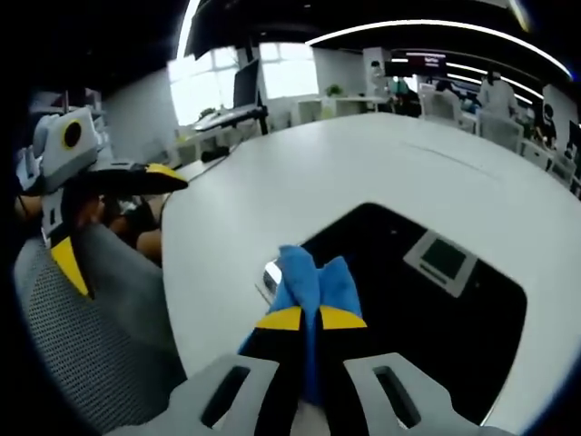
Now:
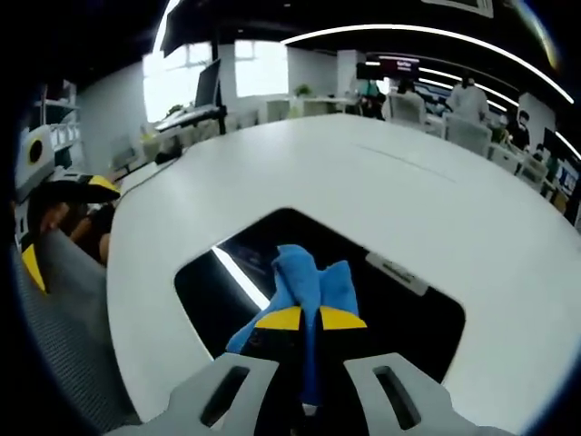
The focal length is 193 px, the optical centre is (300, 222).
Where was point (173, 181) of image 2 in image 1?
[224, 179]
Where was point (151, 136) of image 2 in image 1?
[184, 139]
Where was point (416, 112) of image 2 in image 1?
[450, 109]
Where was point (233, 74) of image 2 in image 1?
[262, 77]
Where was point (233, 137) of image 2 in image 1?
[280, 136]
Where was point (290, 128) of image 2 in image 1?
[332, 127]
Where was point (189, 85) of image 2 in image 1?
[219, 89]
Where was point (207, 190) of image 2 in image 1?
[270, 186]
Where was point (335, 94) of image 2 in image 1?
[365, 92]
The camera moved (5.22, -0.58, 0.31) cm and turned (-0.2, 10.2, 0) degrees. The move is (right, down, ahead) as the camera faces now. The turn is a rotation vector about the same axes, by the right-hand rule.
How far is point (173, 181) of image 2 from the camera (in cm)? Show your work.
Match in image 1: (224, 179)
Lens distortion: too large to triangulate
Depth by eye ≈ 33.6 cm
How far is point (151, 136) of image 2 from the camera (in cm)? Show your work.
Match in image 1: (184, 139)
Lens distortion: too large to triangulate
Depth by eye ≈ 141.5 cm
